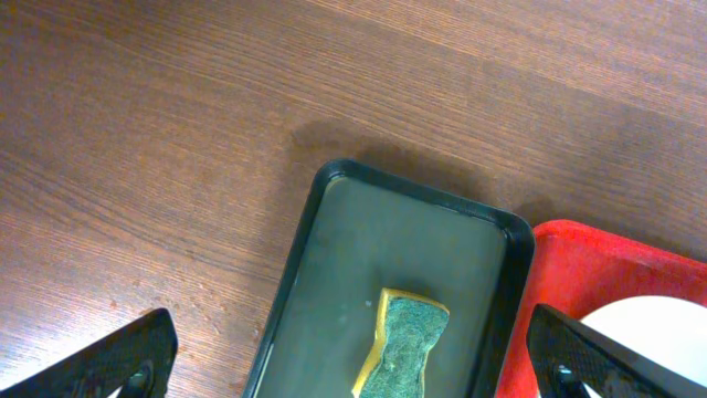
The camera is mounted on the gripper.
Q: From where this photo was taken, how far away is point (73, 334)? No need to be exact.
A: I'd say 31 centimetres.
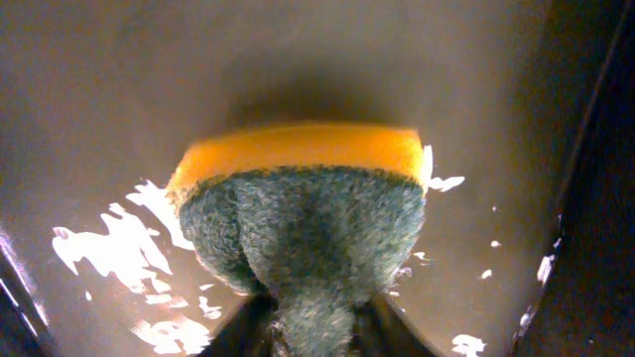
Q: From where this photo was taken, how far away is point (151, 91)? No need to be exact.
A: I'd say 8 centimetres.
